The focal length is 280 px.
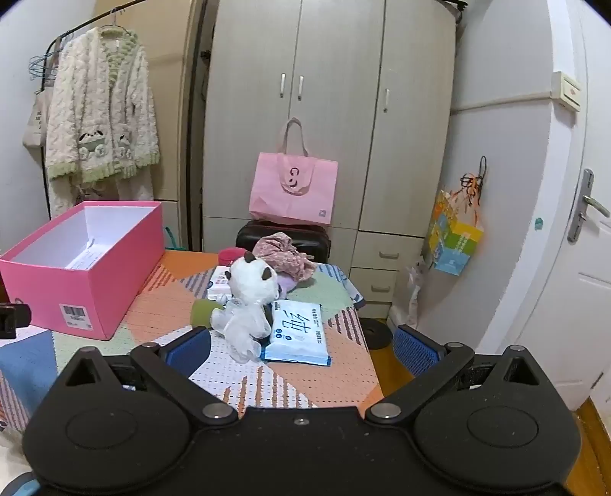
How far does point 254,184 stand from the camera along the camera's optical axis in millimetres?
1015

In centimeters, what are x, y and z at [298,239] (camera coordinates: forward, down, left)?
(102.4, -10.1, 0.9)

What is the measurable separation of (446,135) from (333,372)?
116.0 centimetres

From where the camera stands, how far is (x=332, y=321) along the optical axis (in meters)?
0.417

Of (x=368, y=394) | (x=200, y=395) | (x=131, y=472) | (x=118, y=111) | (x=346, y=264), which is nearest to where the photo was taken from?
(x=131, y=472)

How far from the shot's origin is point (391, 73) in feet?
2.785

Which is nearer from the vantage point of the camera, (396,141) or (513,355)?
(513,355)

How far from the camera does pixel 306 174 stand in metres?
1.012

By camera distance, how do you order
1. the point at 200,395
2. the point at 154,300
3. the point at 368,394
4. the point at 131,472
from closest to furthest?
the point at 131,472 → the point at 200,395 → the point at 368,394 → the point at 154,300

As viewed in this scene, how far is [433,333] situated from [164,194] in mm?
1374

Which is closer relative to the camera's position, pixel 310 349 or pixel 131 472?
pixel 131 472

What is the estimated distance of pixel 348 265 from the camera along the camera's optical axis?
4.285 ft

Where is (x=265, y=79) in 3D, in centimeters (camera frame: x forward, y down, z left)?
(89.7, -70.3, 13.6)

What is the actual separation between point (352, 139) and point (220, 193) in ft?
1.918

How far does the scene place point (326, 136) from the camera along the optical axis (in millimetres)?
1030

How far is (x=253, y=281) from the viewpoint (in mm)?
378

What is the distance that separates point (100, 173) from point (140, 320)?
798mm

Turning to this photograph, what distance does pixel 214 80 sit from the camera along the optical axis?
89.0 centimetres

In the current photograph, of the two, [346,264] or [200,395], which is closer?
[200,395]

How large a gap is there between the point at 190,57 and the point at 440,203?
1.222m

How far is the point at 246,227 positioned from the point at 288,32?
30.33 inches

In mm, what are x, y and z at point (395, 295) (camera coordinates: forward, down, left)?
(1361, 140, -470)

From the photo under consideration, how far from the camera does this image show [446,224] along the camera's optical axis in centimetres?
86.3
